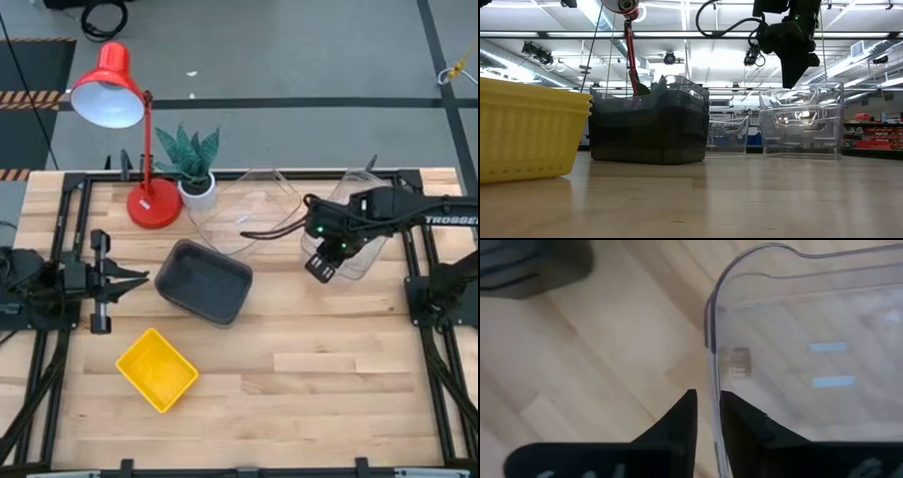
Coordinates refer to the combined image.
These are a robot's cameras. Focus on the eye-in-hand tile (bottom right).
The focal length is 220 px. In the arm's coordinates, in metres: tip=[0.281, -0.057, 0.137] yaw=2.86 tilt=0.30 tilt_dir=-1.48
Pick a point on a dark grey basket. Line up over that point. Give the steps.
Dark grey basket: pixel (525, 266)
Spot straight below the gripper: (713, 366)
Error right in the picture: about -0.147 m
Error up in the picture: about 0.088 m
Picture right, in the arm's axes = (cos(yaw), sin(yaw)) = (cos(2.86), sin(2.86)) = (-0.961, 0.278)
Picture up, in the arm's axes = (-sin(yaw), cos(yaw)) = (-0.278, -0.961)
Move = error right * picture right + error up * picture up = -0.147 * (-0.961, 0.278) + 0.088 * (-0.278, -0.961) = (0.117, -0.125) m
Goal = tip + move = (0.281, -0.057) + (0.117, -0.125) = (0.398, -0.182) m
Length of the move = sqrt(0.117^2 + (-0.125)^2) = 0.171 m
Lined up before the move (within 0.02 m)? 0.171 >= 0.02, so no
